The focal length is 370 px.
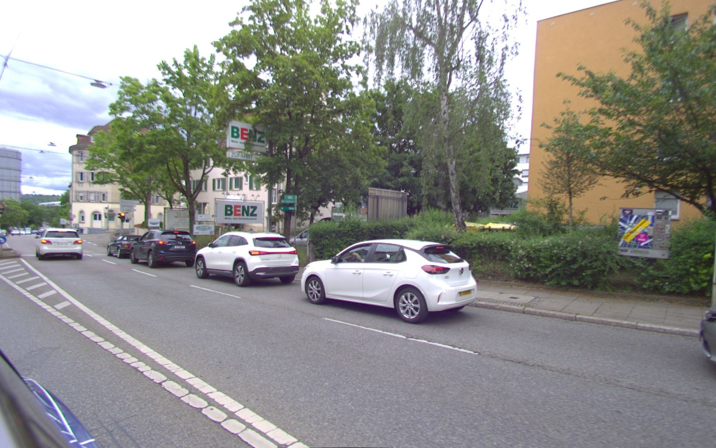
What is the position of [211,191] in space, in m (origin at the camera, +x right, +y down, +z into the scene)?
(-17.58, -3.77, 46.31)

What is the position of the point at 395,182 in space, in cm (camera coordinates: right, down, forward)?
(275, -246, 2353)

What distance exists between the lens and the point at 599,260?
8.29 metres

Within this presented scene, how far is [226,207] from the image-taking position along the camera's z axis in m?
32.0

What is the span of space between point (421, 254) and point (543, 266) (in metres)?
4.28

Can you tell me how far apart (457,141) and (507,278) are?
4102 millimetres

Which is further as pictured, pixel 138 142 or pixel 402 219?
pixel 138 142

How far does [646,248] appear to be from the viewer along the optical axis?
7.87 meters

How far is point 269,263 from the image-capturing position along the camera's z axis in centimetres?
1086

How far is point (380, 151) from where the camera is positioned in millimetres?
20365

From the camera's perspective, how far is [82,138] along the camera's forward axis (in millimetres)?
61537

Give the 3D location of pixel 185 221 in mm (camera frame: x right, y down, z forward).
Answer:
(-13447, -61, 30050)

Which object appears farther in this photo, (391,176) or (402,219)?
(391,176)

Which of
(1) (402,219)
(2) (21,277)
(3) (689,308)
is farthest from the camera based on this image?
(1) (402,219)

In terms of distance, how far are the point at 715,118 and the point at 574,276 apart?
4.31 meters

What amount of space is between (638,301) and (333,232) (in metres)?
10.5

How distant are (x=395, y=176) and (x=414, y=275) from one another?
20.7m

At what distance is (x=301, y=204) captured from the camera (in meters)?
18.6

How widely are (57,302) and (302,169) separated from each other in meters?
11.6

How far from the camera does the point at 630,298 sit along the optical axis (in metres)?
7.83

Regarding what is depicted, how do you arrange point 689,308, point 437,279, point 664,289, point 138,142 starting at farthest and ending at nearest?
1. point 138,142
2. point 664,289
3. point 689,308
4. point 437,279

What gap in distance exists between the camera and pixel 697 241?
7.30 m

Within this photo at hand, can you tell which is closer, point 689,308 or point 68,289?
point 689,308
